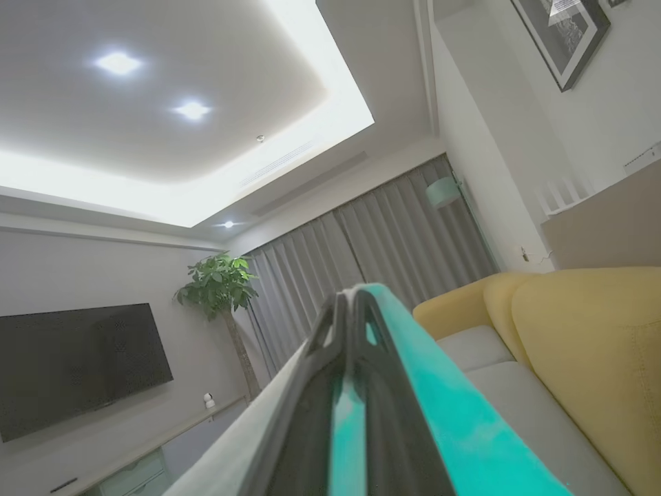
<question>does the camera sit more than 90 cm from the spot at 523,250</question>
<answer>yes</answer>
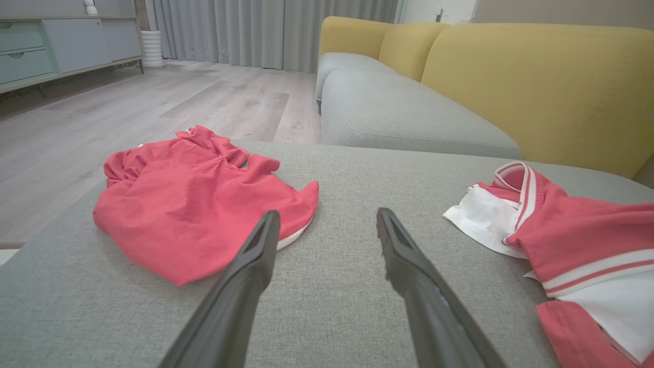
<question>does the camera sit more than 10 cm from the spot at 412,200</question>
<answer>yes</answer>
